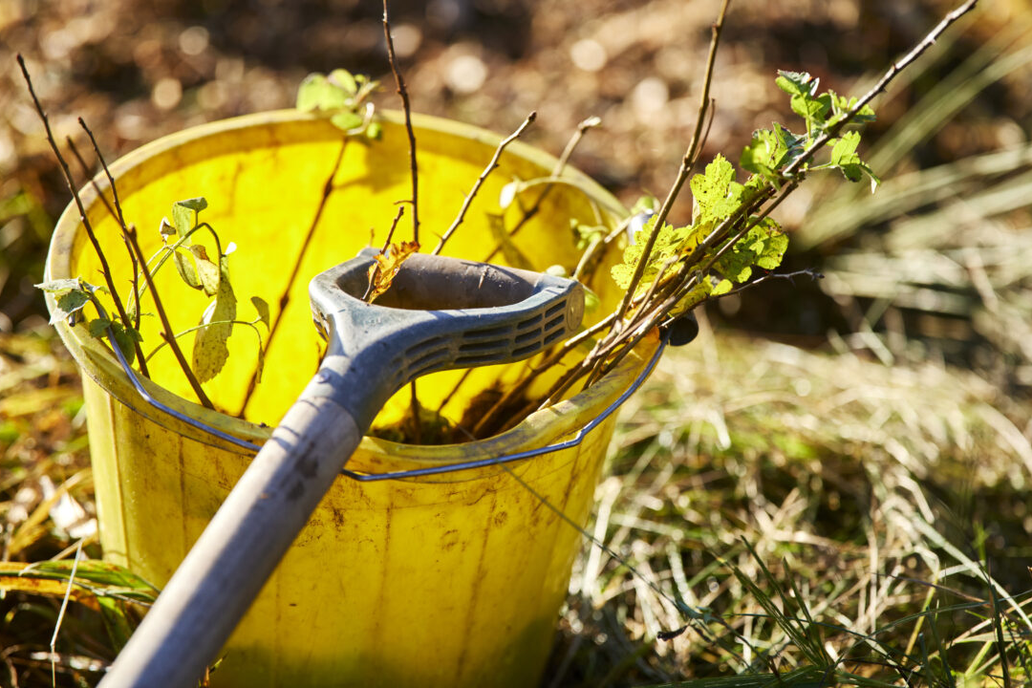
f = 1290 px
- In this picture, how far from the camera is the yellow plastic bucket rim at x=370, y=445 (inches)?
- I'd say 25.3 in.
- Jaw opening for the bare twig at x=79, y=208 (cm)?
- 0.5 cm or so.
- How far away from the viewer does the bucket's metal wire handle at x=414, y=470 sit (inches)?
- That's 25.3 in.
